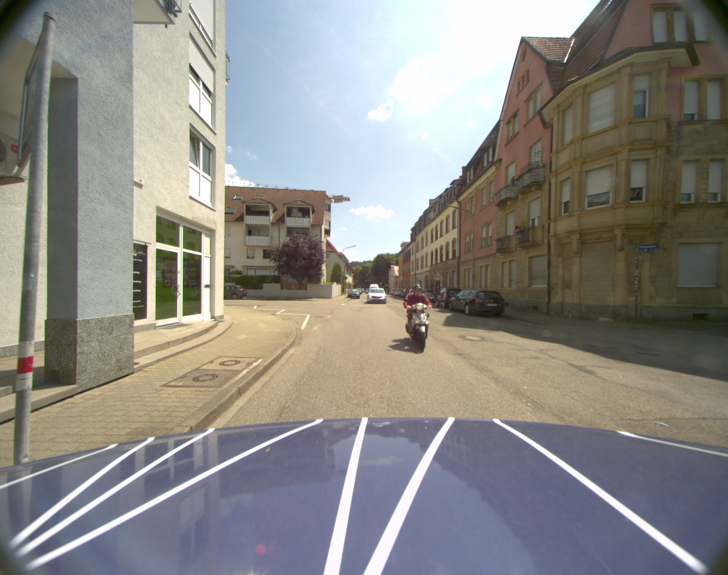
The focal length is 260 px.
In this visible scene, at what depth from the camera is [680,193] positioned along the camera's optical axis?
10.4 meters

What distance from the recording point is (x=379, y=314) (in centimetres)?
1453

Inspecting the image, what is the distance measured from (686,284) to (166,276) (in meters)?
20.2

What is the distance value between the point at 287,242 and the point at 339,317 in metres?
22.2

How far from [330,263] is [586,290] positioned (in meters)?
50.3

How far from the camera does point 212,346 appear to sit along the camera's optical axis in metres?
6.41

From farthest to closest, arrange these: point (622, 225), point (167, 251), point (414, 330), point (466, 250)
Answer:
point (466, 250)
point (622, 225)
point (167, 251)
point (414, 330)

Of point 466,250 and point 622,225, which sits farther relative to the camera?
point 466,250

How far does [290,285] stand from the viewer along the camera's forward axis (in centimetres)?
2989

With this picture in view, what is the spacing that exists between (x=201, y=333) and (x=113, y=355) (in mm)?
3301

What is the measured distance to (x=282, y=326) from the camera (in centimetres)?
1042

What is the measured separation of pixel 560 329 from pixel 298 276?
24.4 m

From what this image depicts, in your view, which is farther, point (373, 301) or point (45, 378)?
point (373, 301)

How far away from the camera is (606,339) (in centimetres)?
832

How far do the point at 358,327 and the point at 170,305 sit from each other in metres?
6.57

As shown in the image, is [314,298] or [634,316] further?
[314,298]

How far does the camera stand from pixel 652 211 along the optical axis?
10249 mm

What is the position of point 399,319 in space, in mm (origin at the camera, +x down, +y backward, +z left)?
(1393, -12175, -1605)

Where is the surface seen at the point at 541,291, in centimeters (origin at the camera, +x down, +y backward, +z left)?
(7, -1438, -992)

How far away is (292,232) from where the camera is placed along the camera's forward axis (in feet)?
114

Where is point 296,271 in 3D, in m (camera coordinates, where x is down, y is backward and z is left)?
(-2.11, -28.23, 7.62)

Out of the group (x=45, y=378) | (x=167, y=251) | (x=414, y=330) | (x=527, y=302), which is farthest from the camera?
(x=527, y=302)

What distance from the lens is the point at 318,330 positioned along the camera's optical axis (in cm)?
968
